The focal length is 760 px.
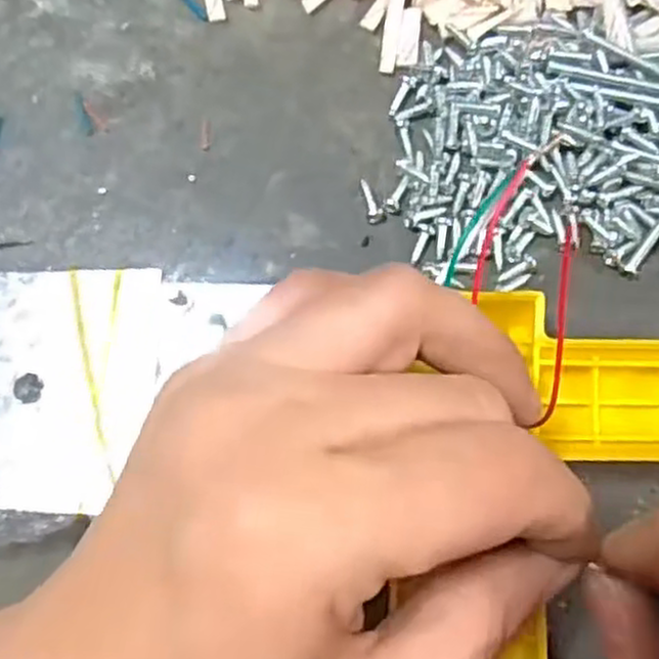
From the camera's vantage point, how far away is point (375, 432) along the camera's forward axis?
0.421 ft

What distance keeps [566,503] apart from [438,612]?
0.104ft

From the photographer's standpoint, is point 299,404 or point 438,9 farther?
point 438,9

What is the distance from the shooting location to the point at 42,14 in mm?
250

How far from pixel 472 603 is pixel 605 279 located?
0.138m

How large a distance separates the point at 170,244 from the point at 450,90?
101 mm

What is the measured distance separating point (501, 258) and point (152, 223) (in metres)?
0.109

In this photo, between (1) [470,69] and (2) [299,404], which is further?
(1) [470,69]

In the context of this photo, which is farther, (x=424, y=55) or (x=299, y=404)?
(x=424, y=55)

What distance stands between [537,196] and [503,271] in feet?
0.087

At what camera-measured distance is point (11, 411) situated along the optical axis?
0.684 feet

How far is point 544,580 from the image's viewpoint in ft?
0.481

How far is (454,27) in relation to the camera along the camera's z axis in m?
0.246

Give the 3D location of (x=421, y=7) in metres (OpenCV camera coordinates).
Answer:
(0.031, -0.104, 0.248)

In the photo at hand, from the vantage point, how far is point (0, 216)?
0.244 m

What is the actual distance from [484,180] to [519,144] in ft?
0.052

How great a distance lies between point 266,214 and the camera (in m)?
0.243

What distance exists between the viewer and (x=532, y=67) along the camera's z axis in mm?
239

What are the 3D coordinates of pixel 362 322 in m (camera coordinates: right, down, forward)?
(0.007, -0.001, 0.145)

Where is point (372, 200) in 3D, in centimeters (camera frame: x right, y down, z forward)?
(1.5, -4.1, 24.1)

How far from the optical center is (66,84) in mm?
248
